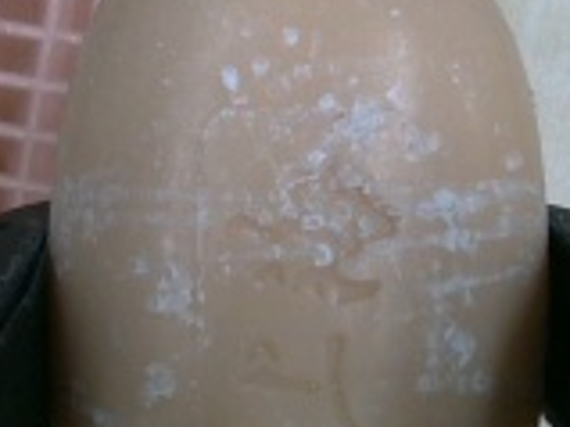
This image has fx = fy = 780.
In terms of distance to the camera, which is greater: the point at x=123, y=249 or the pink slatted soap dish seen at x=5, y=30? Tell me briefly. The pink slatted soap dish seen at x=5, y=30.
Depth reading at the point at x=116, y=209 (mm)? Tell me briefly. About 75 mm.
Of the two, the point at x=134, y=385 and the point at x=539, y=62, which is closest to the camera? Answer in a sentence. The point at x=134, y=385 is closer to the camera.
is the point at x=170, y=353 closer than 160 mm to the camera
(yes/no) Yes.
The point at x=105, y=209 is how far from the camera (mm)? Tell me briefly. Roughly 76 mm.
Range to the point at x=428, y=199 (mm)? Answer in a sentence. The camera is 76 mm from the point at x=428, y=199.
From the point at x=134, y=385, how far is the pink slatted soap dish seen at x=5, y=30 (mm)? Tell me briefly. Just about 97 mm.
